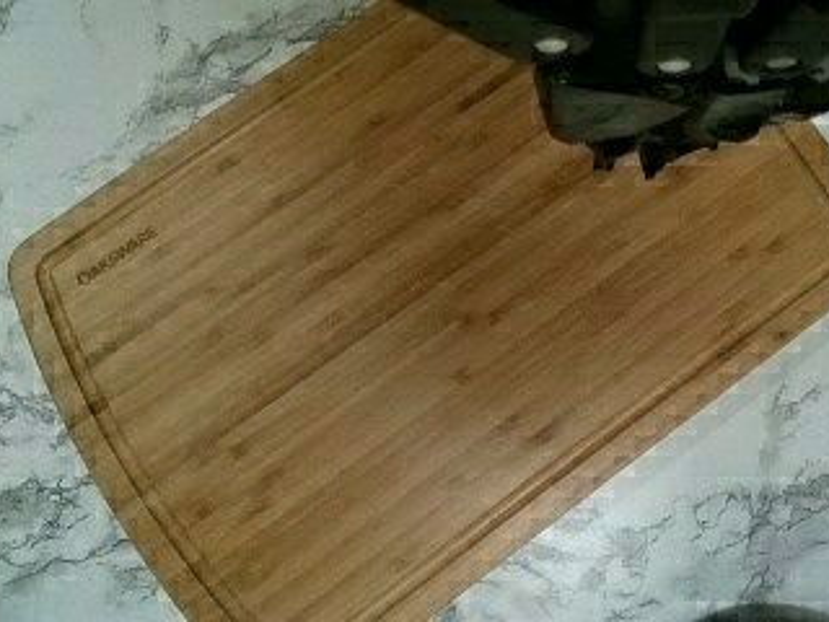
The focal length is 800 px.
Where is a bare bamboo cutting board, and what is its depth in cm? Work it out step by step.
Location: (449, 377)
Edge pixels: (289, 62), (583, 495)
Apparent size = sqrt((583 - 289)^2 + (495 - 62)^2) = 523 px
True size ≈ 29.3 cm
Distance = focal length * true size / apparent size = 800 * 29.3 / 523 = 44.8 cm
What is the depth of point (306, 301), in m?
0.432
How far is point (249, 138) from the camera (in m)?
0.453
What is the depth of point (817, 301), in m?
0.426
